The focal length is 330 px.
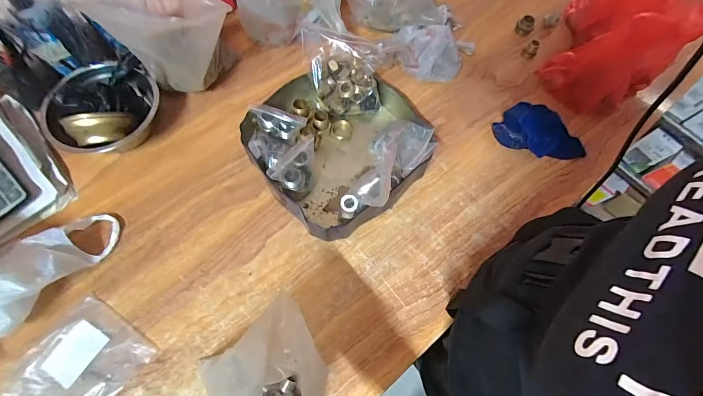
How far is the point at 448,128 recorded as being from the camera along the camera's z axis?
1.972 ft

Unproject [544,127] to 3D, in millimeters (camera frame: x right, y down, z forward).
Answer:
(325, -119, 563)

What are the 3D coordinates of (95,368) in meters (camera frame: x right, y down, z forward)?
(-0.332, 0.222, 0.433)

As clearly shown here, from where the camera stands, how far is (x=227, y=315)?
1.541 ft

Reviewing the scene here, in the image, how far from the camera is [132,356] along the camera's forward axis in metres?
0.44

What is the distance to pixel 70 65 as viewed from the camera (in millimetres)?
561

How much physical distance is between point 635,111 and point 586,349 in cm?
65.0

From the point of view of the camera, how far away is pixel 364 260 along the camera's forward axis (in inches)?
19.83

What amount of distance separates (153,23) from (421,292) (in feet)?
1.68

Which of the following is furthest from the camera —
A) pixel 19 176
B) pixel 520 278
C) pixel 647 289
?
pixel 19 176

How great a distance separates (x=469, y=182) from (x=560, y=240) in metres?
0.26

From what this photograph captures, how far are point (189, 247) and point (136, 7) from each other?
328 millimetres

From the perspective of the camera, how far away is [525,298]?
29.2 cm

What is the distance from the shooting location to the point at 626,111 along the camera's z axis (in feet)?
2.04

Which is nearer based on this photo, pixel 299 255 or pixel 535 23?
pixel 299 255

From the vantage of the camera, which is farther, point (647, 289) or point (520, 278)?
point (520, 278)

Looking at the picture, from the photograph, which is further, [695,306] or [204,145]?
[204,145]

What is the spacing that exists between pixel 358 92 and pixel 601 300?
45.6 centimetres

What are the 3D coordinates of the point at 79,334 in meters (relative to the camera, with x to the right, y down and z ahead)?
(-0.364, 0.183, 0.447)

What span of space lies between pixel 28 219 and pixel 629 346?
0.71 m

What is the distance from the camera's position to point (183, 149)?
57.6 centimetres

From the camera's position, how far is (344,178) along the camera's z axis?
1.799 ft

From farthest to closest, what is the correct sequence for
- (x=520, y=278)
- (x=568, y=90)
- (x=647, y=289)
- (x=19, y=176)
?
1. (x=568, y=90)
2. (x=19, y=176)
3. (x=520, y=278)
4. (x=647, y=289)
